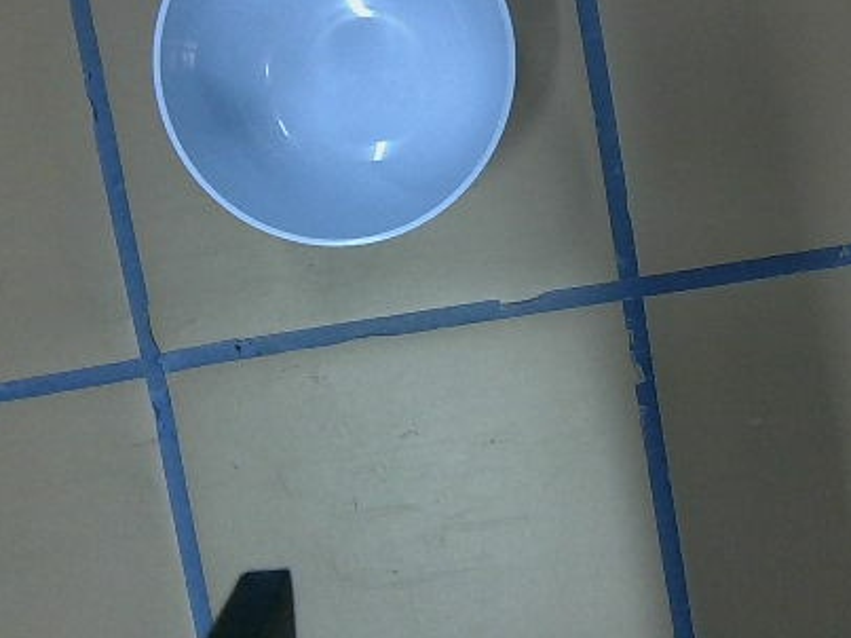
**Question:** What's the z-distance of the blue bowl seen at <332, 43> from the camera? I need it in inches.
**Answer:** 18.0 inches from the camera.

**Question:** Is the blue bowl seen at <332, 43> leftwards compared to the claw?
**Answer:** yes

